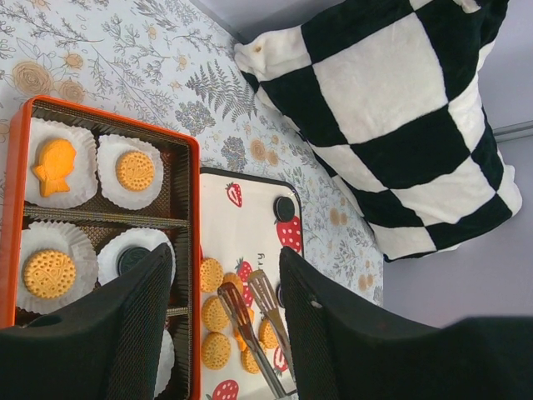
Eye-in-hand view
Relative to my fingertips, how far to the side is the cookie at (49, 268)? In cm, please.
left: 17.8 centimeters
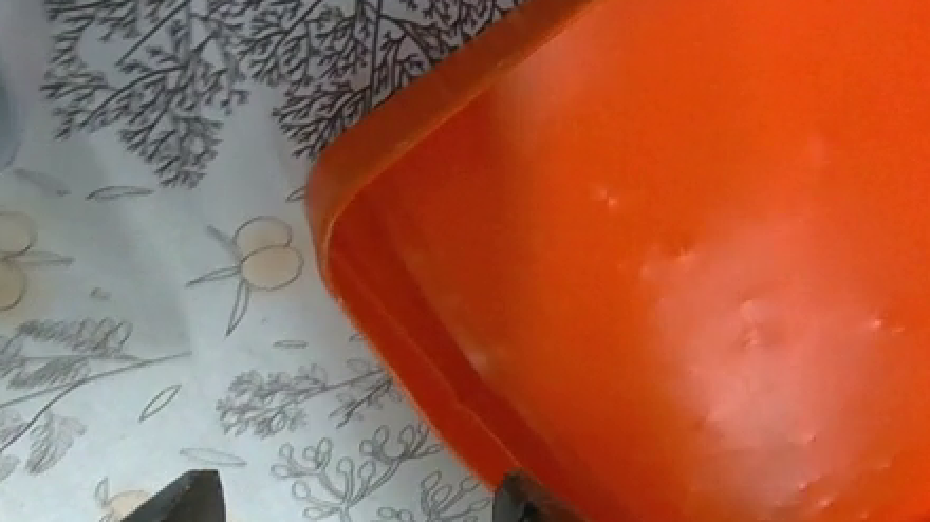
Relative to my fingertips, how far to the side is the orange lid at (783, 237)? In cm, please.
right: 8.2 centimeters
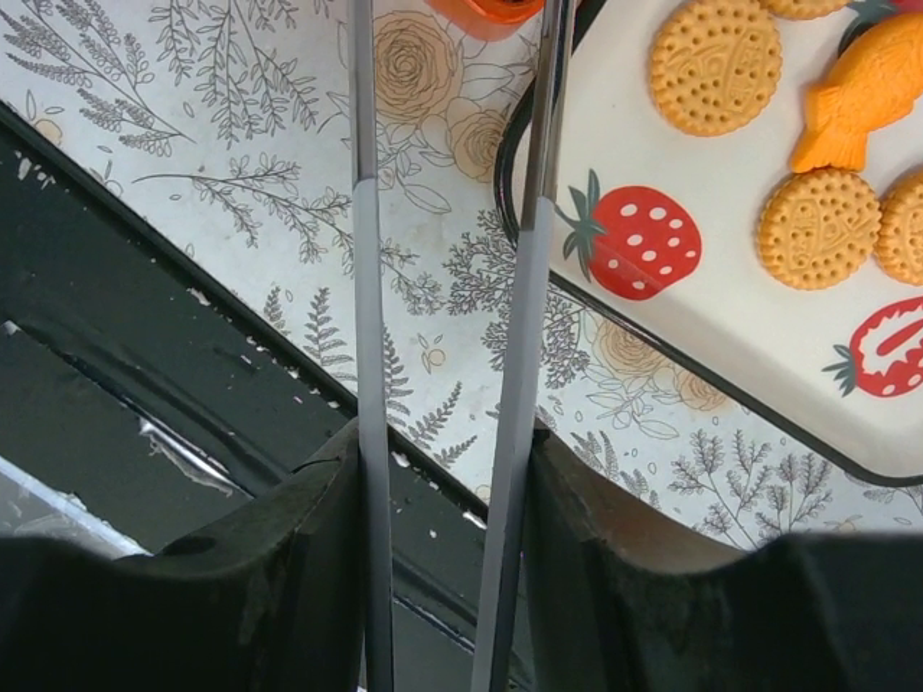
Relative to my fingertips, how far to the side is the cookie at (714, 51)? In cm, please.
right: 9.5 centimeters
